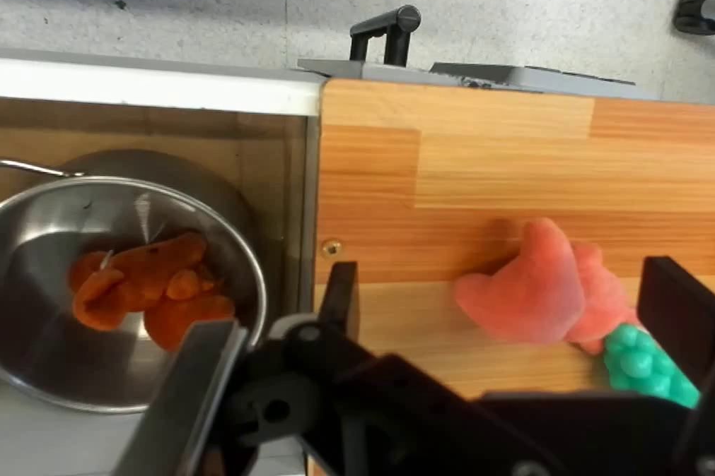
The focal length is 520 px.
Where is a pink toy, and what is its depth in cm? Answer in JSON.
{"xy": [549, 300], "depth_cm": 17.8}
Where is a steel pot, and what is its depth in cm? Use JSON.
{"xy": [35, 236], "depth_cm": 23.2}
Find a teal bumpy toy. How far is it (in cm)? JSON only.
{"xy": [644, 372], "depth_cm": 21.0}
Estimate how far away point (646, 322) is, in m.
0.160
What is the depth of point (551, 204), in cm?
21.0
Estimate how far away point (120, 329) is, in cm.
25.6
